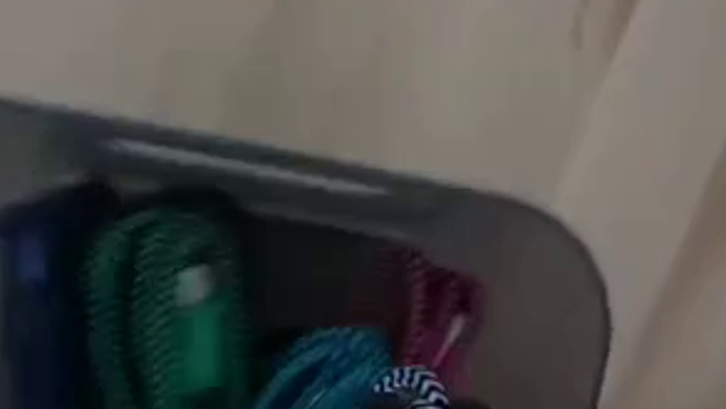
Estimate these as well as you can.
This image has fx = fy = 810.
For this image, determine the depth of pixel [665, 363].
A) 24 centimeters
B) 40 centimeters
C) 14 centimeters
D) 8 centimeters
A)
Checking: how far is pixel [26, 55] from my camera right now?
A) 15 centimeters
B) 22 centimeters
B)
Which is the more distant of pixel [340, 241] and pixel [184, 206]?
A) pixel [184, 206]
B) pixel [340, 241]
B)
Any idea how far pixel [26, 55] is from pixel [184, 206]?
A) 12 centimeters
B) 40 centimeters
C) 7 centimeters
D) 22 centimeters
C)
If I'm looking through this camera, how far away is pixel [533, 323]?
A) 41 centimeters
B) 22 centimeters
B)
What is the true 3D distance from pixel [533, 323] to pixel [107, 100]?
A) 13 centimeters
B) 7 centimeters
A)
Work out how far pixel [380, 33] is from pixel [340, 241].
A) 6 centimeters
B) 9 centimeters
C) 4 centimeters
A)
